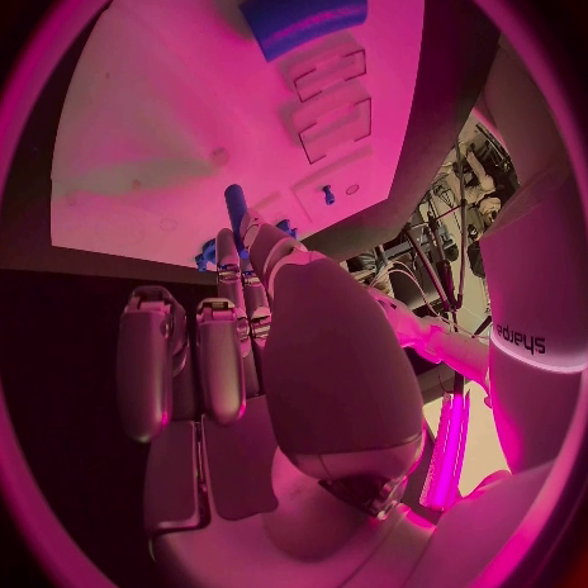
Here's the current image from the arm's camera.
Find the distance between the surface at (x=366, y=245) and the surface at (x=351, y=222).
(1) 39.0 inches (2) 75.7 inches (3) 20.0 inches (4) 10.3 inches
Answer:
(4)
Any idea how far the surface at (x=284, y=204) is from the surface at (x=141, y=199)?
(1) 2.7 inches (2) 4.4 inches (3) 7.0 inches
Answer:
(3)
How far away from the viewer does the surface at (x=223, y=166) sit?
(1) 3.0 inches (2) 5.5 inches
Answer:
(2)
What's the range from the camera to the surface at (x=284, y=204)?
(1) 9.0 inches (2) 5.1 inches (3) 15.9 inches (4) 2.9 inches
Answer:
(1)
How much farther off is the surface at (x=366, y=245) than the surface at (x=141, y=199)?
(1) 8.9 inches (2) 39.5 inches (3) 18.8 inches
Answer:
(3)
